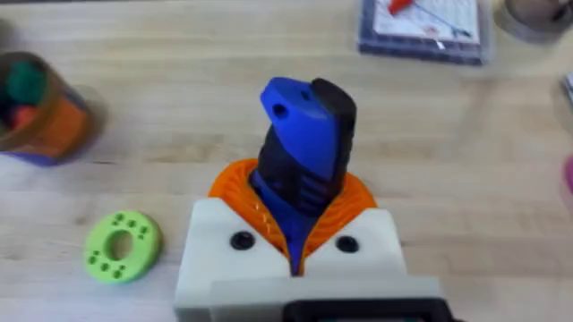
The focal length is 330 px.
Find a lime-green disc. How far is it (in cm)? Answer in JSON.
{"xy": [110, 269], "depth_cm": 39.3}
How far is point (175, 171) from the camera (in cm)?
46.3
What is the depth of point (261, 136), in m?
0.48
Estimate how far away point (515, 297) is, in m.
0.38
